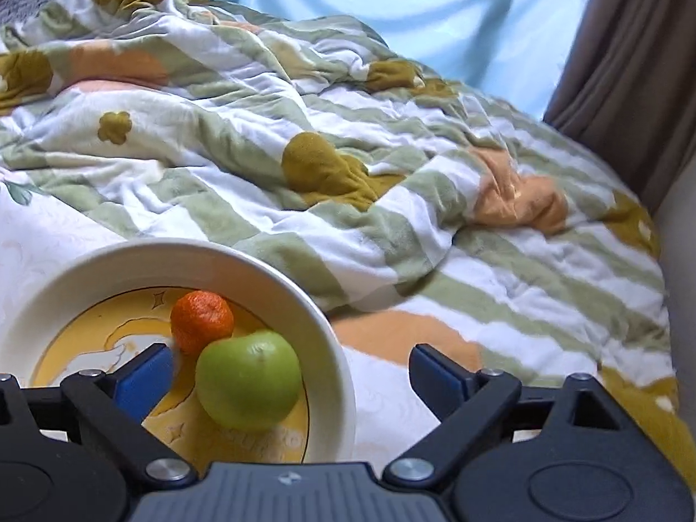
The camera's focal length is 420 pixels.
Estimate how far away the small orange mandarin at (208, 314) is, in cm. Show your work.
Real span ~ 3.5 cm
Endpoints: (173, 336), (228, 302)
Span in pixels = sqrt((228 - 173)**2 + (336 - 302)**2) = 65 px
Depth = focal length * real span / span in pixels = 420 * 3.5 / 65 = 22.6 cm
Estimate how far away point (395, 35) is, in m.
1.154
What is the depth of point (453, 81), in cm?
92.5
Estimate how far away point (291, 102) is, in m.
0.686
